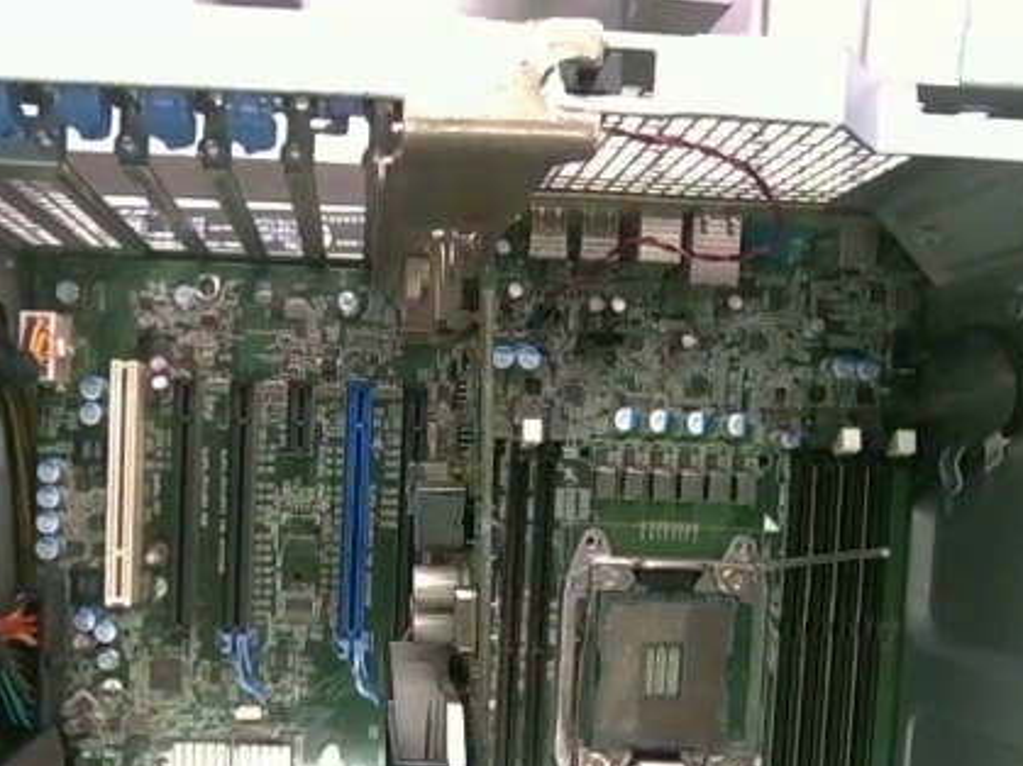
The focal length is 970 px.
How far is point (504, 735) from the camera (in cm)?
35.4
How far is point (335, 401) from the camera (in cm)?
34.7
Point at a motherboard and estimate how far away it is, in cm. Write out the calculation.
Position in the image: (286, 454)
Edges: (37, 550), (898, 579)
Size in pixels = √((898 − 37)² + (579 − 550)²) = 861 px
True size ≈ 31.5 cm
Distance = focal length × true size ÷ size in pixels = 970 × 31.5 ÷ 861 = 35.5 cm
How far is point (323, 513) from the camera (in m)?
0.349
